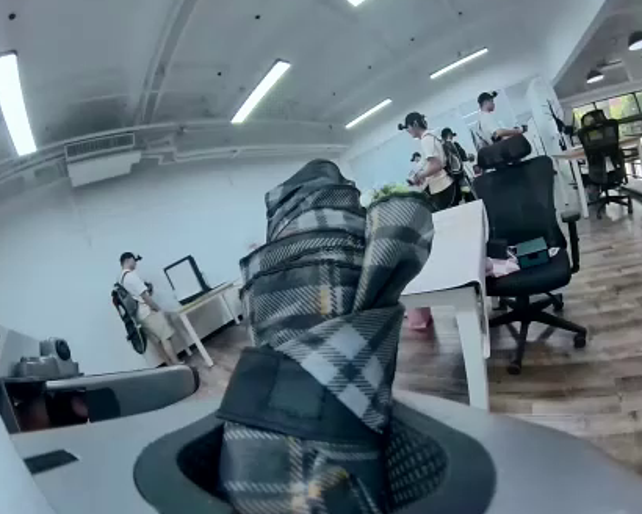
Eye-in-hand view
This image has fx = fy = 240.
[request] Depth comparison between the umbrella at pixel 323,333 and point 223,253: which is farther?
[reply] point 223,253
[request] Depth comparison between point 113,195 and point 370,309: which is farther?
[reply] point 113,195
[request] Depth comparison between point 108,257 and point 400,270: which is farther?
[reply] point 108,257
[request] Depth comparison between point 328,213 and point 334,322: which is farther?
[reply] point 328,213
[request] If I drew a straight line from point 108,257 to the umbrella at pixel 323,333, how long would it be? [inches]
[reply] 121.0 inches
